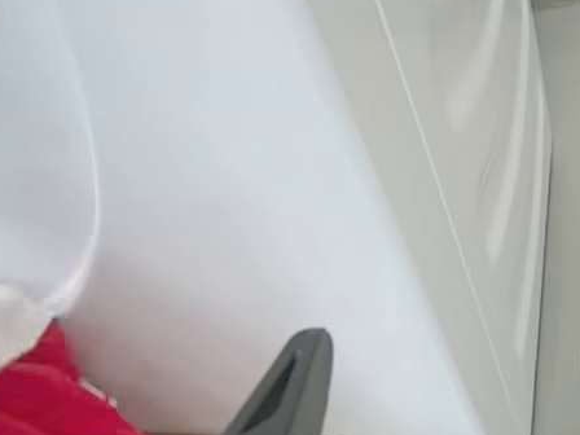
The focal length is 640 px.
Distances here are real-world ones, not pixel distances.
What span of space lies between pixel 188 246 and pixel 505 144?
23.6 centimetres

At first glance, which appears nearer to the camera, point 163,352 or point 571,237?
point 163,352

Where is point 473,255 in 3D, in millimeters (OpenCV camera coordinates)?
(91, 20, 309)

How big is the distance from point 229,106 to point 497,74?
247 millimetres

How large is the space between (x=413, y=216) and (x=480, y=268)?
0.335ft

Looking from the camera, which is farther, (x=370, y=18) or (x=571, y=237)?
(x=571, y=237)

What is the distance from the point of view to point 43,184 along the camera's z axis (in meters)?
0.29

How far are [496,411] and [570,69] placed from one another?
0.56 meters

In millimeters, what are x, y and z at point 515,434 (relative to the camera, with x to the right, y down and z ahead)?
(138, 136, 371)

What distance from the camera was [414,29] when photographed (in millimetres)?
252

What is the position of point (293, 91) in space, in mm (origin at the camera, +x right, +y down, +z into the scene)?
(2, -37, 197)

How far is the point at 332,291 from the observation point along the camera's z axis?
25.8 centimetres

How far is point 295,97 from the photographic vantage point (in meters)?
0.20

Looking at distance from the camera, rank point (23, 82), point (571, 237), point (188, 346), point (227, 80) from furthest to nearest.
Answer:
1. point (571, 237)
2. point (188, 346)
3. point (23, 82)
4. point (227, 80)

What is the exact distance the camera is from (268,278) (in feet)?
0.87

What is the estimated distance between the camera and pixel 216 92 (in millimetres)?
207

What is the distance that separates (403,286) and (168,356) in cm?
14.3

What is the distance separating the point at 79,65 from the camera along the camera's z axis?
8.66 inches

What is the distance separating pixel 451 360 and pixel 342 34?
0.493 ft

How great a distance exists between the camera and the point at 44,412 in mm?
326

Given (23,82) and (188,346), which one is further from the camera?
(188,346)

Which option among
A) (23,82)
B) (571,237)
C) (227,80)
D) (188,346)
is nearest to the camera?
(227,80)

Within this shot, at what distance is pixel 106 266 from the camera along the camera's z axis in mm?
294
